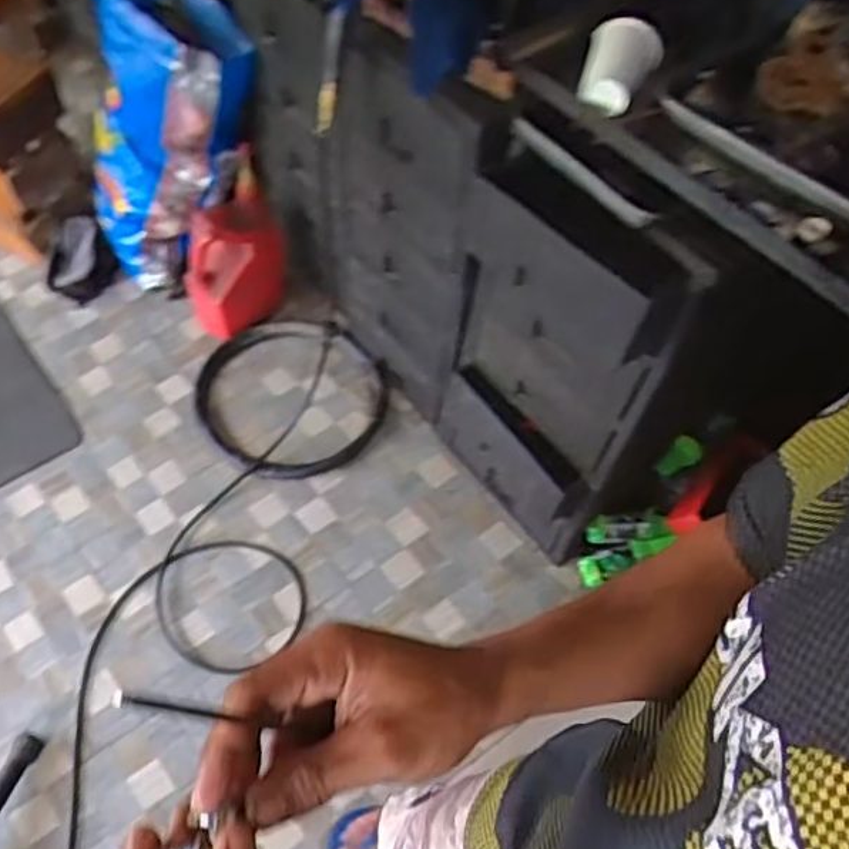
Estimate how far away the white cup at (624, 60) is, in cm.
96.0
